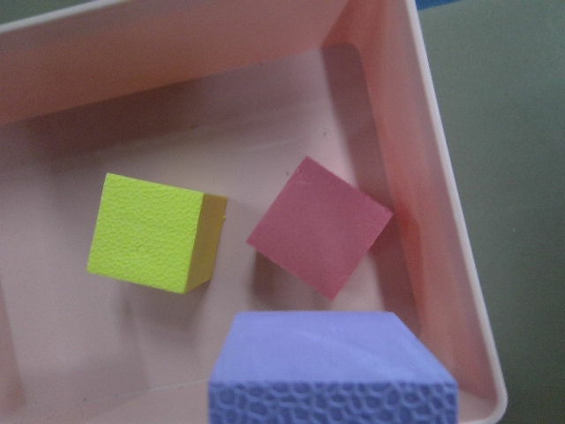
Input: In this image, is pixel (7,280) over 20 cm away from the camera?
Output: yep
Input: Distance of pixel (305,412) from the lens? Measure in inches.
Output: approx. 3.1 in
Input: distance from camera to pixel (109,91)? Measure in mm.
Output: approx. 293 mm
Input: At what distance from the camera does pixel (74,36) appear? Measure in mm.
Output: approx. 219 mm
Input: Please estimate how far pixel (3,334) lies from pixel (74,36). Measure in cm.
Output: approx. 22.8 cm
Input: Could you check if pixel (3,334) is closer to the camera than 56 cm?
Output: yep
